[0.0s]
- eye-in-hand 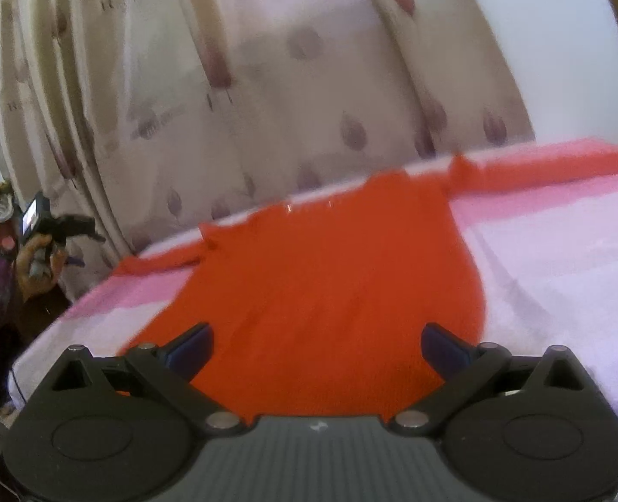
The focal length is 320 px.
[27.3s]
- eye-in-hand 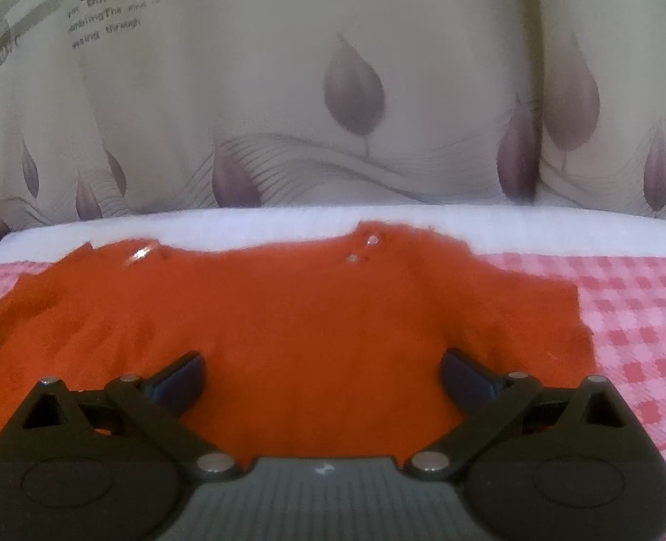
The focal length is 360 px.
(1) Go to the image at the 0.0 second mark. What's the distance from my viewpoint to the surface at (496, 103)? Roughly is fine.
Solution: 53 cm.
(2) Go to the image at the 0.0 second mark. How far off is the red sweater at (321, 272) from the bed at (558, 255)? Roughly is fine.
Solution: 21 cm.
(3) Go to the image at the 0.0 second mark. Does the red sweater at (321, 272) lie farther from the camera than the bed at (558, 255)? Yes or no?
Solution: Yes.
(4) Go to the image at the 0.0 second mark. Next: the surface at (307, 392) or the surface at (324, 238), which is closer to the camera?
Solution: The surface at (307, 392).
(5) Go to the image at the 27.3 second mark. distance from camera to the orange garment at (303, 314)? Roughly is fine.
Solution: 18 cm.
